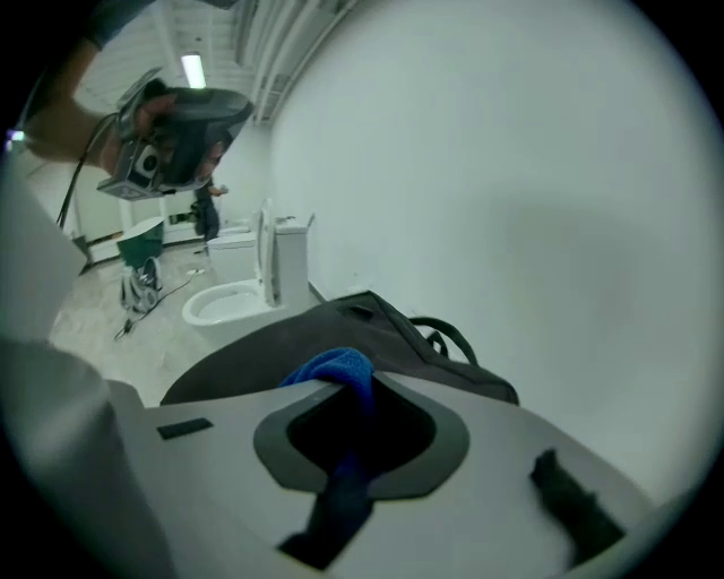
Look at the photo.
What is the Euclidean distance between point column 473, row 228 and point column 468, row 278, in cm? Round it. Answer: Looks like 16 cm.
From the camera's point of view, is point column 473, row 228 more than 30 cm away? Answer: Yes.
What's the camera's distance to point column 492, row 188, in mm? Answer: Estimated at 373 mm.
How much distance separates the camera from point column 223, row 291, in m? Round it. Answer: 0.80 m, roughly.
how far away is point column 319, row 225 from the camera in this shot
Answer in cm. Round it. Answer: Its depth is about 126 cm.
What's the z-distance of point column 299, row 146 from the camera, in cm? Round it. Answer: 142 cm, roughly.
